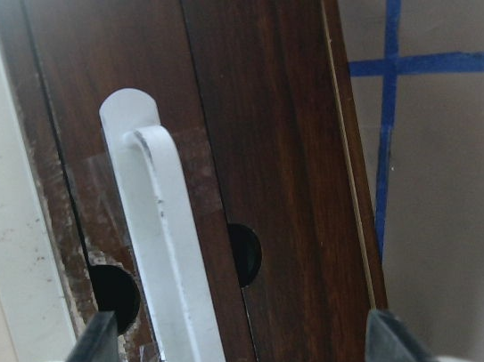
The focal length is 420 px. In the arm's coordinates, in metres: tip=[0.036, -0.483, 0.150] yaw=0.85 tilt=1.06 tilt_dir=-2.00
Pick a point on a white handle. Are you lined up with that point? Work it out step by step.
White handle: at (145, 160)
Where the gripper would land if lowered straight down: (482, 215)
Gap right in the picture: about -0.065 m
Gap up in the picture: about 0.044 m
Picture right, in the arm's axes = (cos(yaw), sin(yaw)) = (cos(0.85), sin(0.85)) = (0.660, 0.751)
Picture up, in the arm's axes = (-sin(yaw), cos(yaw)) = (-0.751, 0.660)
Move = gap right * picture right + gap up * picture up = -0.065 * (0.660, 0.751) + 0.044 * (-0.751, 0.660) = (-0.076, -0.020) m
Target = tip + move = (0.036, -0.483) + (-0.076, -0.020) = (-0.040, -0.503) m
Distance to move = sqrt((-0.076)^2 + (-0.020)^2) = 0.079 m
Lined up (within 0.02 m)? 0.079 >= 0.02, so no
